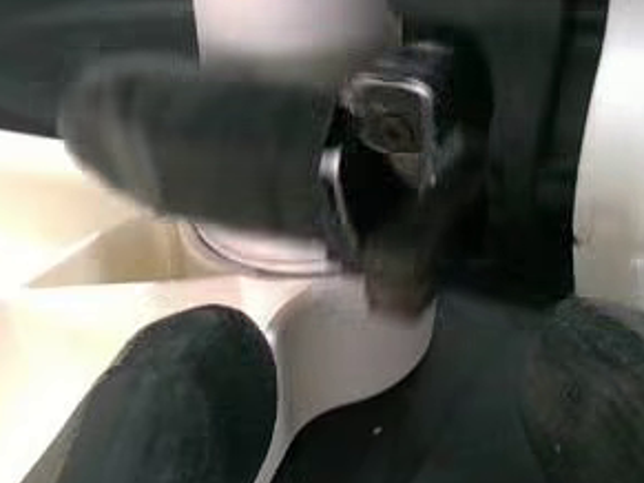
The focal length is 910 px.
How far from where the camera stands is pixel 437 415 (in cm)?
16.2

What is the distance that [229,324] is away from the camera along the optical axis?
0.305ft

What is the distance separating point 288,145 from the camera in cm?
10.9

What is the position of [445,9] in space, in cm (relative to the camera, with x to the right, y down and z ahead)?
(1.6, -2.9, 11.4)

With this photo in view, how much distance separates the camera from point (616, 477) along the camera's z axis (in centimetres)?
7.3

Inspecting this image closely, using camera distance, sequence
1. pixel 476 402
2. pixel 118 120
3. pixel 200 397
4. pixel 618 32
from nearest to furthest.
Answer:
pixel 200 397 < pixel 618 32 < pixel 118 120 < pixel 476 402

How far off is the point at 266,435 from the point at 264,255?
49mm

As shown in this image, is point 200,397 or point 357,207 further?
point 357,207

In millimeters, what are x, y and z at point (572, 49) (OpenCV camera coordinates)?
(29, -22, 107)

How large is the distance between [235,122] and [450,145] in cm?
2.7

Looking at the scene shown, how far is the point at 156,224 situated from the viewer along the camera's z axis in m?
0.160

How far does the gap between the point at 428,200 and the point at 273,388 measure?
3.0cm

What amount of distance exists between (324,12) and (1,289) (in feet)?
0.222

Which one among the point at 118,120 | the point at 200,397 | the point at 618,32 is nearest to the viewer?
the point at 200,397

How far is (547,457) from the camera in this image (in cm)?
10.1

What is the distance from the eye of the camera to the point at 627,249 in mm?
102

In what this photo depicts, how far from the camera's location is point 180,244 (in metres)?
0.158

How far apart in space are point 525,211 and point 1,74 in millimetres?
200

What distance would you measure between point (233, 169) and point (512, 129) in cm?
3.5

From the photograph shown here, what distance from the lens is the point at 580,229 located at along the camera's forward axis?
10.4 centimetres

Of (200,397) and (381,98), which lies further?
(381,98)

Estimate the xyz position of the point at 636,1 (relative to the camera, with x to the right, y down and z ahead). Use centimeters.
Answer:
(3.4, -2.6, 9.8)
